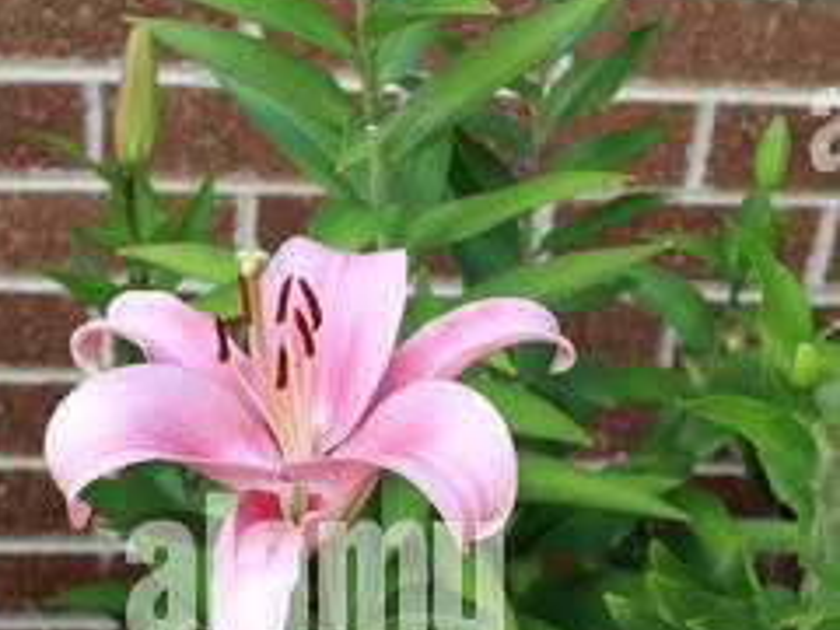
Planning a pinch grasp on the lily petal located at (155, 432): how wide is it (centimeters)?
about 3.2 centimeters
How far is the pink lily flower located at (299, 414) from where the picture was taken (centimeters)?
about 117.9 centimeters
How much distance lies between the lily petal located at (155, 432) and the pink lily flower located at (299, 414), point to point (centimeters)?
about 6.1 centimeters
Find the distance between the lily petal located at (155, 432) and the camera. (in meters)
about 1.150 meters
